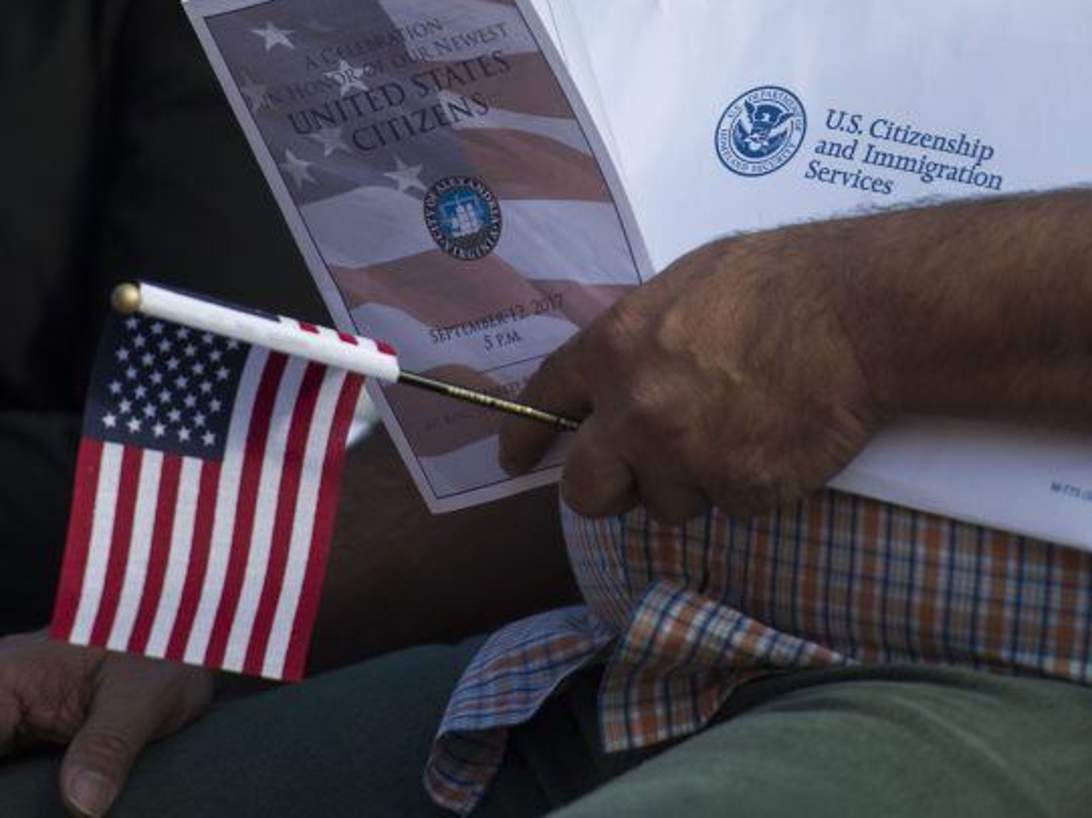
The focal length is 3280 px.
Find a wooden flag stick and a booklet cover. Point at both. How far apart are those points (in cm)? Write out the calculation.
Wooden flag stick: pixel (307, 344), depth ≈ 124.2 cm
Booklet cover: pixel (428, 170), depth ≈ 130.1 cm
Gap in the image plane ≈ 7.8 cm
Depth gap = 130.1 - 124.2 = 5.9 cm
Total distance = sqrt(gap in the image plane^2 + depth gap^2) = sqrt(7.8^2 + 5.9^2) = 9.8 cm
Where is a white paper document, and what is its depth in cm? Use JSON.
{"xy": [935, 63], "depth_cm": 132.8}
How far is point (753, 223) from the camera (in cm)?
132.6
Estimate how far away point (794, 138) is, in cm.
132.6
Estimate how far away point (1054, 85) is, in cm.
131.6
